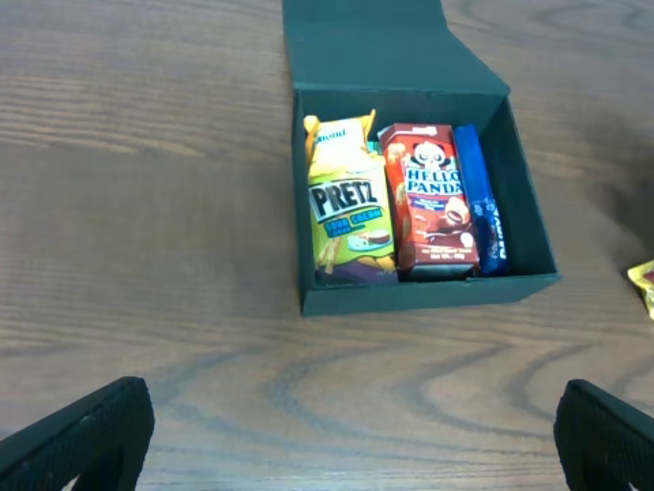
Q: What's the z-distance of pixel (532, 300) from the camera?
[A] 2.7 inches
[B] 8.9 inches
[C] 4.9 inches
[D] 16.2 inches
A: D
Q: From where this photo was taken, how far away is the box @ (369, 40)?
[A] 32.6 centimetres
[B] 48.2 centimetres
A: B
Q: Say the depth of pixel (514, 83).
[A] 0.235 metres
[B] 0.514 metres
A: B
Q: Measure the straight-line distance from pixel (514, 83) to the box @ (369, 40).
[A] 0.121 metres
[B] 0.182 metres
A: B
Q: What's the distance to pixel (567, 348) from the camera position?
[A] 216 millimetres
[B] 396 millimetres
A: B
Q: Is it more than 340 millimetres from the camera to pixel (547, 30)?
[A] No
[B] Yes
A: B
